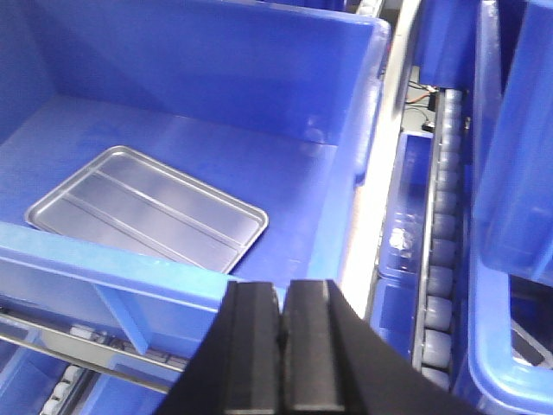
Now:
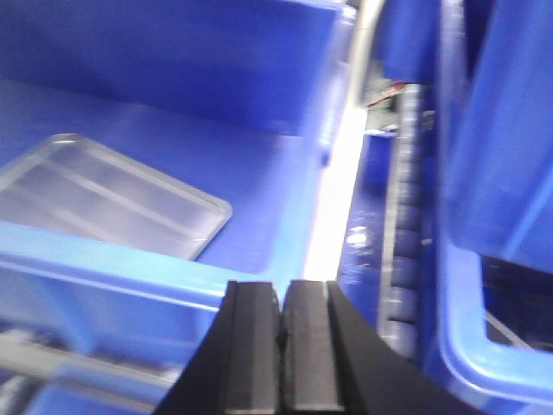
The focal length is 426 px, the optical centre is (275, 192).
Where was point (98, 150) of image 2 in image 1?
[145, 161]
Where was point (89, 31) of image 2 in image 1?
[137, 50]
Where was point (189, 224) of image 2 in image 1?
[229, 232]
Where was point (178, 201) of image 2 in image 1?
[219, 209]
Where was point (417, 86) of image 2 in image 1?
[454, 92]
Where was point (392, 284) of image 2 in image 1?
[428, 293]
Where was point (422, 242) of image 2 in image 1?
[459, 252]
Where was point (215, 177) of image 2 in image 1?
[254, 186]
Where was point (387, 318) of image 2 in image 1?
[423, 326]
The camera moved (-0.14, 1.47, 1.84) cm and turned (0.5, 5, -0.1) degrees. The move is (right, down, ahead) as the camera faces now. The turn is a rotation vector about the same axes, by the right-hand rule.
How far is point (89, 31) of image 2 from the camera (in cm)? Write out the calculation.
Same point in image 1: (137, 50)
Lens distortion: small
Corrected for the turn = (137, 50) rotated by (-0.5, -5, 0.1) degrees = (95, 49)
Parallax in y = 49 - 31 = 18 px
Pixels from centre = 49 - 192 = -143 px
Depth = (focal length · move down - pixels from centre · move ahead) / parallax = (426 · 1.47 - (-143) · 1.84) / 18 = (626.22 - (-263.12)) / 18 = 889.34 / 18 = 49.4 cm
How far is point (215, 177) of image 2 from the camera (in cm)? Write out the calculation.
Same point in image 1: (254, 186)
Lens distortion: small
Corrected for the turn = (254, 186) rotated by (-0.5, -5, 0.1) degrees = (216, 190)
Parallax in y = 190 - 177 = 13 px
Pixels from centre = 190 - 192 = -2 px
Depth = (focal length · move down - pixels from centre · move ahead) / parallax = (426 · 1.47 - (-2) · 1.84) / 13 = (626.22 - (-3.68)) / 13 = 629.9 / 13 = 48.5 cm
